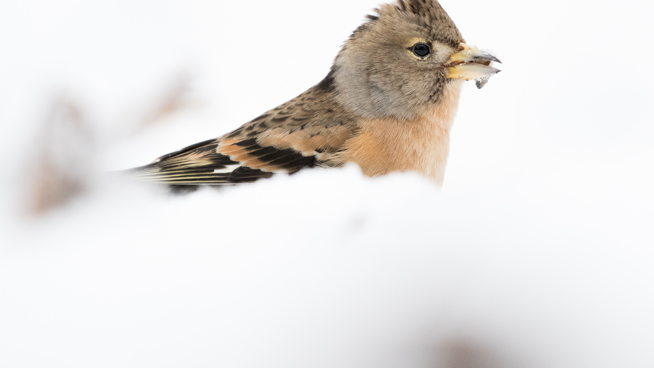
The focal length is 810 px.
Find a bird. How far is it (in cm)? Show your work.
Pixel: (353, 109)
Opposite edges: (137, 178), (484, 52)
Span in the image = √((484 - 137)² + (178 - 52)²) = 369 px
Real span ≈ 11.0 cm
Depth = focal length · real span / span in the image = 810 · 11.0 / 369 = 24.1 cm
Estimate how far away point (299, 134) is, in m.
0.237
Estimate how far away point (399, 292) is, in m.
0.160
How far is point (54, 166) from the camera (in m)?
0.178
